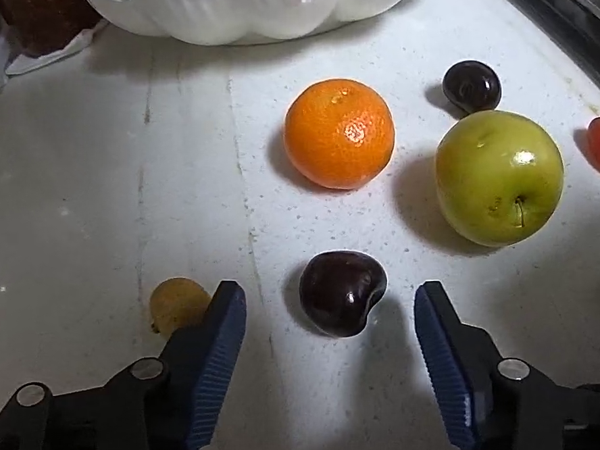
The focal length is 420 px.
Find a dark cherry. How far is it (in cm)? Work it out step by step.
Position in the image: (342, 293)
Edge pixels: (317, 328), (361, 252)
Apparent size = sqrt((361 - 317)**2 + (328 - 252)**2) = 88 px
True size ~ 2.8 cm
Distance from the camera = focal length * true size / apparent size = 420 * 2.8 / 88 = 13.4 cm
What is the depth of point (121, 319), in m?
0.144
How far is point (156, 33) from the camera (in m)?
0.211
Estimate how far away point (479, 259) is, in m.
0.150
